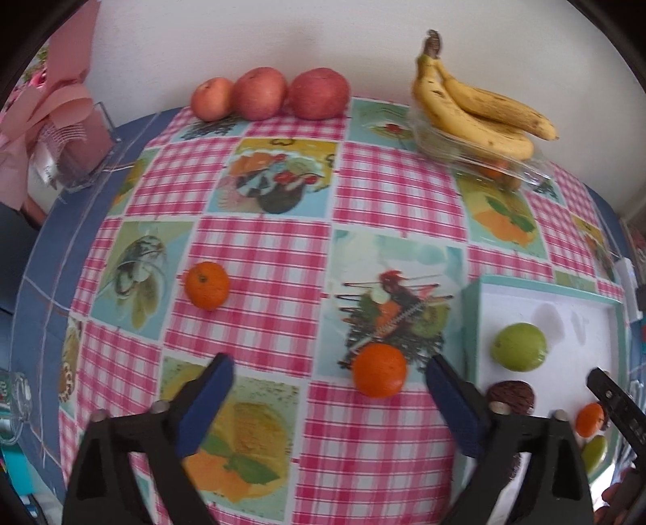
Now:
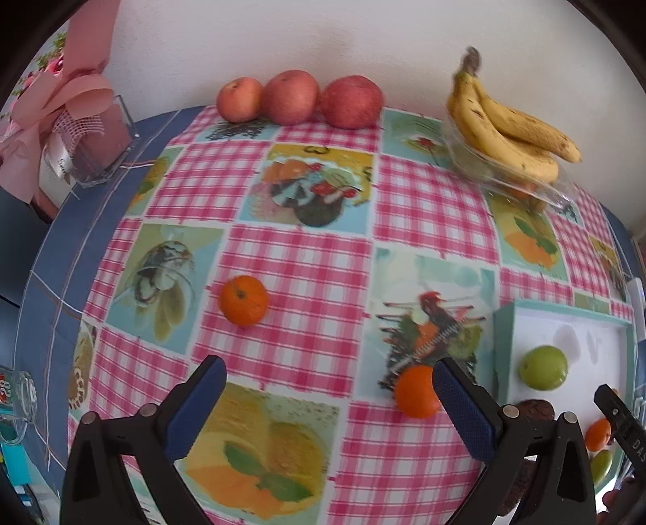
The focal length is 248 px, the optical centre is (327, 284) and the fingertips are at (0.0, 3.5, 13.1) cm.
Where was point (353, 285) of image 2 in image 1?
[311, 267]
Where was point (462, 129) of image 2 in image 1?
[425, 111]
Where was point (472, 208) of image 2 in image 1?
[438, 187]
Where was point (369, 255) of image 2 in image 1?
[328, 237]
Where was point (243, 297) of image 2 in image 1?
[205, 281]
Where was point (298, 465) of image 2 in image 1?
[262, 446]
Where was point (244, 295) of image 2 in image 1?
[206, 280]
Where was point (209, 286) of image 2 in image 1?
[180, 275]
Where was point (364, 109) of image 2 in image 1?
[329, 100]
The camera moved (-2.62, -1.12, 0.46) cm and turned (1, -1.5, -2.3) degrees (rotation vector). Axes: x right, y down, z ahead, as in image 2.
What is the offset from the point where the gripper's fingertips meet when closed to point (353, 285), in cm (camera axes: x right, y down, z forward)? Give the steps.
In image 1: (311, 267)
Lens distortion: small
Corrected for the turn = (311, 267) rotated by (-1, 1.5, 2.3) degrees = (318, 271)
Disparity in x = 318 - 353 = -35 px
Pixels from centre = 318 - 327 = -9 px
Depth = (focal length * move right - pixels from centre * move ahead) / disparity = (248 * (-2.62) - (-9) * 0.46) / (-35) = (-649.76 - (-4.14)) / (-35) = -645.62 / (-35) = 18.4 cm
Right of the camera = (x - centre x) * depth / focal length = (353 - 327) * 18.4 / 248 = 1.9 cm
Down from the camera = (y - centre y) * depth / focal length = (285 - 284) * 18.4 / 248 = 0.1 cm
Offset = (right, down, depth) - fingertips = (1.9, 0.1, 18.4) - (0.0, 3.5, 13.1) = (1.9, -3.4, 5.3) cm
Is that point where the fingertips would close? no
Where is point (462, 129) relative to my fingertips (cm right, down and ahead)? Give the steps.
In image 1: (425, 111)
Lens distortion: too large to triangulate
Depth by eye ~ 18.5 cm
Right of the camera ~ 13.5 cm
Down from the camera ~ -15.4 cm
Offset = (right, down, depth) - fingertips = (13.5, -15.4, 18.5) - (0.0, 3.5, 13.1) = (13.5, -18.9, 5.4) cm
Is that point where the fingertips would close? no
